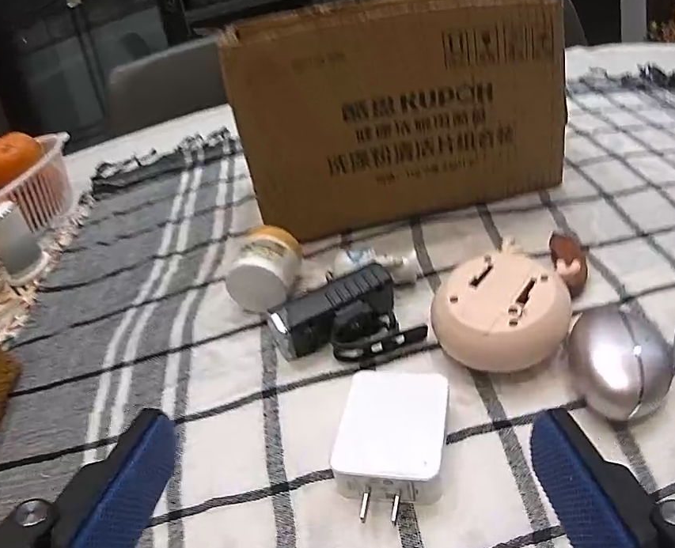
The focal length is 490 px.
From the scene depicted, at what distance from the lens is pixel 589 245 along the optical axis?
294 millimetres

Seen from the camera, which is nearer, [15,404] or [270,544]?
[270,544]

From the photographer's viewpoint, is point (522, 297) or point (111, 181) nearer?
point (522, 297)

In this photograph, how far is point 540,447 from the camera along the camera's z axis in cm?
10.4

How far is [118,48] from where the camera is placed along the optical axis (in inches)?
56.46

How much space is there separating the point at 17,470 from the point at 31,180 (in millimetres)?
343

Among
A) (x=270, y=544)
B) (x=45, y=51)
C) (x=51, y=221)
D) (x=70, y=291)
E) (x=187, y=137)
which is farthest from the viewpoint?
(x=45, y=51)

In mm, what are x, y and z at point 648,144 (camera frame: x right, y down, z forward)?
(307, -131, 400)

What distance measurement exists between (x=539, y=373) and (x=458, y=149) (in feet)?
0.545

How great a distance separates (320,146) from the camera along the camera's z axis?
30.5 centimetres

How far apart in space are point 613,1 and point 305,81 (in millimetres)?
3253

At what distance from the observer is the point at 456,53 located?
278 millimetres

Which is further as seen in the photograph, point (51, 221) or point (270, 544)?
point (51, 221)

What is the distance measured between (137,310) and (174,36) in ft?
4.716

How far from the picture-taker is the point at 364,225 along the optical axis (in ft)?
1.137

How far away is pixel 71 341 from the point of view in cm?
31.1

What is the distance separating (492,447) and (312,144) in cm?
21.0

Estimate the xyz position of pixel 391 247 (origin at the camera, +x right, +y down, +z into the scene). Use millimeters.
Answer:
(37, -18, 331)

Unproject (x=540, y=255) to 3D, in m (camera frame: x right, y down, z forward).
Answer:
(0.130, -0.012, 0.294)

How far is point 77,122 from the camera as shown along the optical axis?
1.561m

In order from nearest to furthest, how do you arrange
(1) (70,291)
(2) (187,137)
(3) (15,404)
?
(3) (15,404)
(1) (70,291)
(2) (187,137)

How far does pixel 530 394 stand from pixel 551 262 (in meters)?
0.107

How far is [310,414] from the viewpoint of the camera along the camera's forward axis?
230 millimetres
